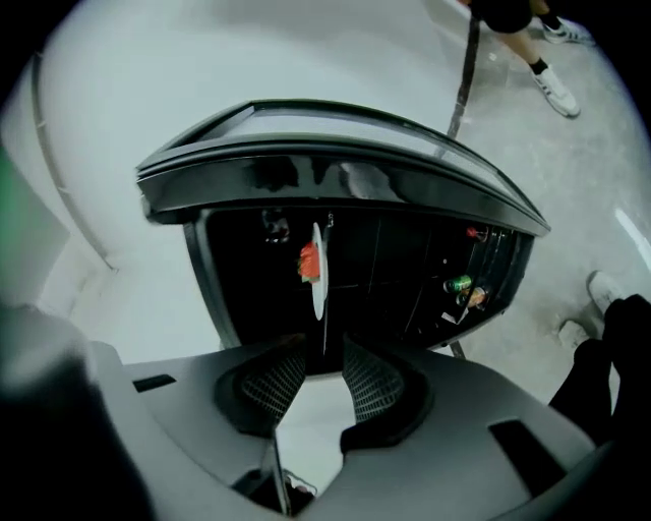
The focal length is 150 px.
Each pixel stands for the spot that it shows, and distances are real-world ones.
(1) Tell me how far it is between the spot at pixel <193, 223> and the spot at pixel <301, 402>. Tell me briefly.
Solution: Around 746 mm, point to point.
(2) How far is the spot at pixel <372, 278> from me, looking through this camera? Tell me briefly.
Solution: It's roughly 542 mm from the lens.
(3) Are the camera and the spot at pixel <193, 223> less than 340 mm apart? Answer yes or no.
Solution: yes
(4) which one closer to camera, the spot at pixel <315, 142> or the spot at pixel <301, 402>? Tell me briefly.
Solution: Should be the spot at pixel <315, 142>.
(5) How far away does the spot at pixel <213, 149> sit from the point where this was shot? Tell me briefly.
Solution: About 73 mm.
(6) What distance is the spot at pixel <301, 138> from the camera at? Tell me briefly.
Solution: The camera is 83 mm from the spot at pixel <301, 138>.
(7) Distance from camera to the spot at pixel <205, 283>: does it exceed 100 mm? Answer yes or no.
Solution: yes
